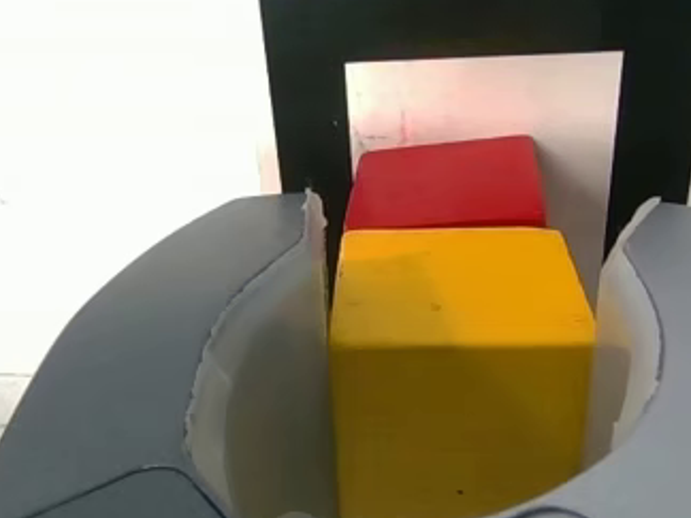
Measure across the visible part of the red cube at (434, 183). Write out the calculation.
True size ≈ 4.0 cm
Edge pixels: (354, 184), (540, 182)
Size in the image = √((540 - 354)² + (184 - 182)²) = 186 px
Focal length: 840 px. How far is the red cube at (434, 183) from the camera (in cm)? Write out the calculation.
Depth = focal length × true size / size in the image = 840 × 4.0 / 186 = 18.1 cm
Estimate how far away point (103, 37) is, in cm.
19.4
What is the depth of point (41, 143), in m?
0.211
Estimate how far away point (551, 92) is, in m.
0.188
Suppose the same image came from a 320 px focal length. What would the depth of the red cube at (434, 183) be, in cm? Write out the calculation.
Depth = focal length × true size / size in the image = 320 × 4.0 / 186 = 6.9 cm
